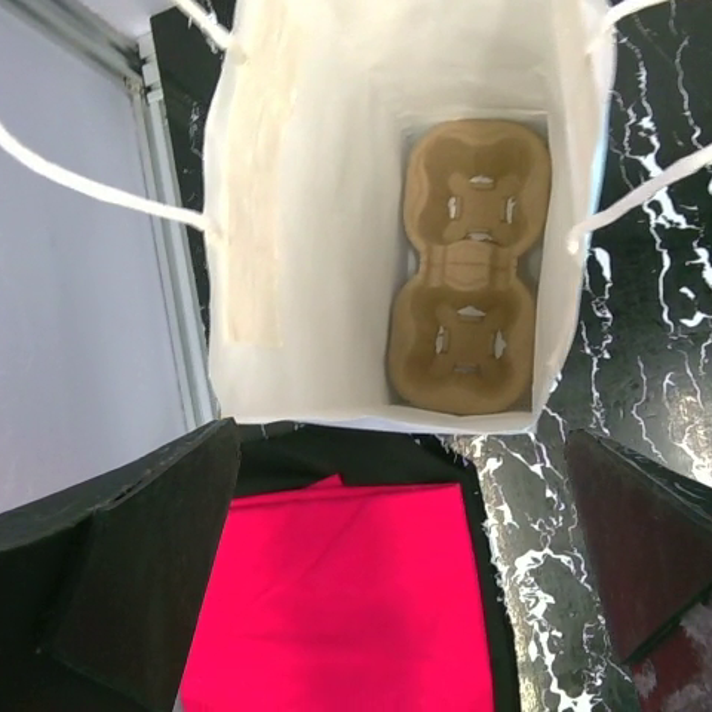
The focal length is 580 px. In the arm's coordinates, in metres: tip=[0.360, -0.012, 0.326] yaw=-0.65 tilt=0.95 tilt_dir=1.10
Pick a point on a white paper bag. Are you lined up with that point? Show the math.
White paper bag: pixel (333, 85)
Spot straight below the gripper: (498, 413)
Gap right in the image ~ -0.074 m
Gap up in the image ~ 0.176 m
Image right, in the arm's axes = (cos(yaw), sin(yaw)) = (cos(-0.65), sin(-0.65)) = (0.796, -0.605)
Image up, in the arm's axes = (-sin(yaw), cos(yaw)) = (0.605, 0.796)
Move = gap right * image right + gap up * image up = -0.074 * (0.796, -0.605) + 0.176 * (0.605, 0.796) = (0.048, 0.185) m
New position = tip + move = (0.360, -0.012) + (0.048, 0.185) = (0.408, 0.173) m
Distance to move = sqrt(0.048**2 + 0.185**2) = 0.191 m
Lined up (within 0.02 m)? 0.191 >= 0.02, so no
